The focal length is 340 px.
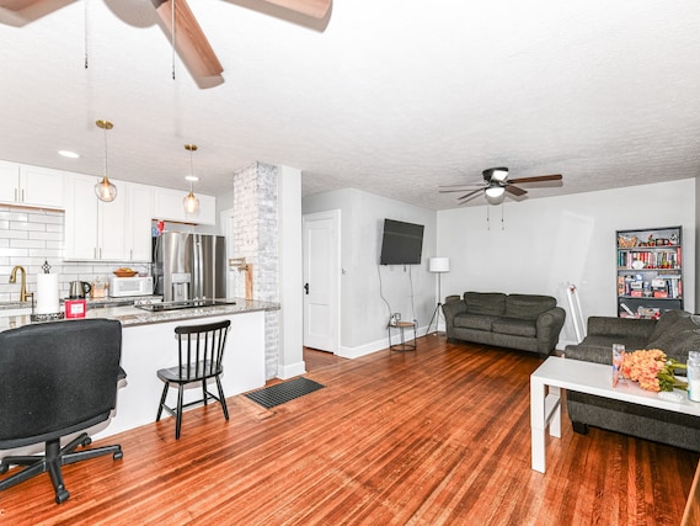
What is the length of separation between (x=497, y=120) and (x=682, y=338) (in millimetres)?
2099

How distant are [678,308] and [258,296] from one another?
5533 millimetres

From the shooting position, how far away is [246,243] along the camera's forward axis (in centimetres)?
404

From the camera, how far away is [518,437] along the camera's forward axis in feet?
8.94

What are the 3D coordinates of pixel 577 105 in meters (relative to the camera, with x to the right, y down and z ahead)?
(1.67, -1.16, 2.52)

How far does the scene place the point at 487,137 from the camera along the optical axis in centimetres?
313

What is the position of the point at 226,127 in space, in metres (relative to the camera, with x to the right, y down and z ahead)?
(-1.04, -1.15, 2.83)

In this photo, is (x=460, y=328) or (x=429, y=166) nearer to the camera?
(x=429, y=166)

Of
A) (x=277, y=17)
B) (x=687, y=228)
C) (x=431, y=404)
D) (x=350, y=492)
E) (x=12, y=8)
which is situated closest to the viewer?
(x=12, y=8)

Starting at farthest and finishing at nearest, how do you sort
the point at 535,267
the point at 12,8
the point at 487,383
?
the point at 535,267
the point at 487,383
the point at 12,8

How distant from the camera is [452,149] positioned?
3450 millimetres

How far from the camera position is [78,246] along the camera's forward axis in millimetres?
4214

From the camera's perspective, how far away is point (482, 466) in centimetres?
234

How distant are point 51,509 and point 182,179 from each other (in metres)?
3.67

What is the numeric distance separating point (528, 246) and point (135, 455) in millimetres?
6150

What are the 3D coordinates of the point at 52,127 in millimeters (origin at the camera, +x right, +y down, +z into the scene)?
(-2504, -1138, 2776)

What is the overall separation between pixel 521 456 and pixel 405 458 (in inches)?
33.0

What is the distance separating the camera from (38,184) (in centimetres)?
390

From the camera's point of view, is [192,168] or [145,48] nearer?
[145,48]

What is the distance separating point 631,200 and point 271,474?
600cm

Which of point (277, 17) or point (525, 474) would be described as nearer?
point (277, 17)

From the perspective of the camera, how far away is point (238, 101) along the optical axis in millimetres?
2391

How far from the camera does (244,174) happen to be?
4.06 metres
